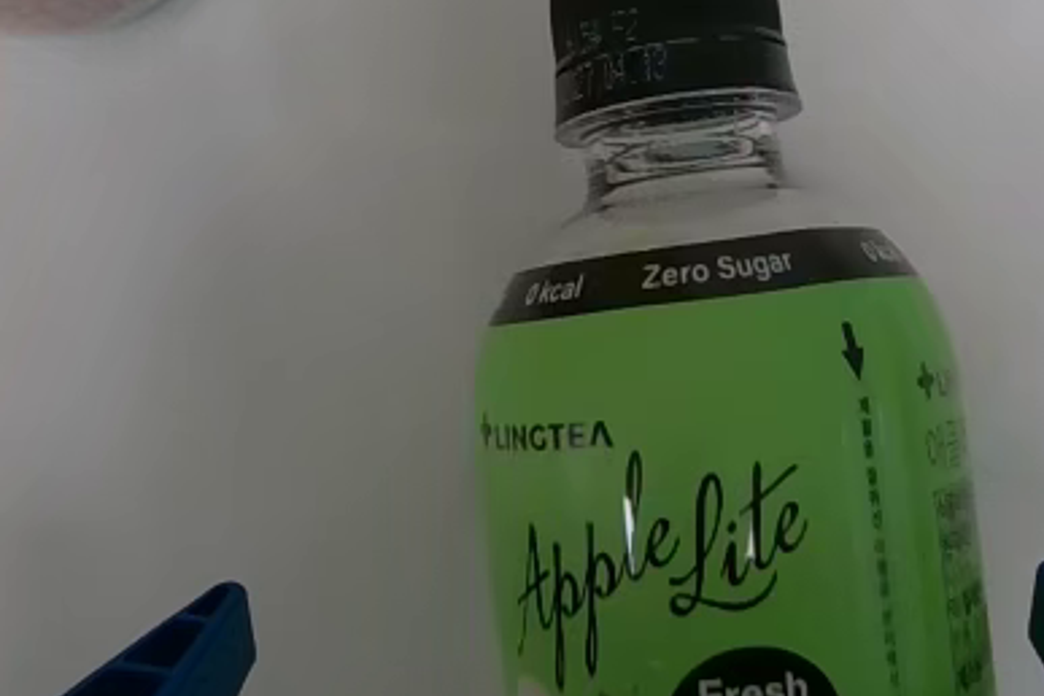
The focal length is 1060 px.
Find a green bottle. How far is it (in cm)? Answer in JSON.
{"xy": [743, 646], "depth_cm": 11.0}
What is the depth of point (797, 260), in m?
0.117
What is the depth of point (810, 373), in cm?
11.2
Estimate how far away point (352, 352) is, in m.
0.169
